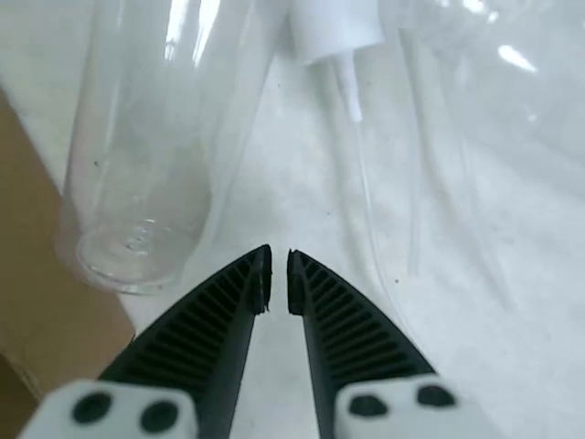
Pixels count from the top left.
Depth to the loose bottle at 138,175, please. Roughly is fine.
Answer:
Close to 14 centimeters.
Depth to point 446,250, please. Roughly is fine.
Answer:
Close to 15 centimeters.
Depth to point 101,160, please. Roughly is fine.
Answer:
Close to 14 centimeters.
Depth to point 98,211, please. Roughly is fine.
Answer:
Close to 15 centimeters.
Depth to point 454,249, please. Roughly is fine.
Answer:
Close to 15 centimeters.
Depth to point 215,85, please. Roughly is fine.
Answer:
Close to 13 centimeters.
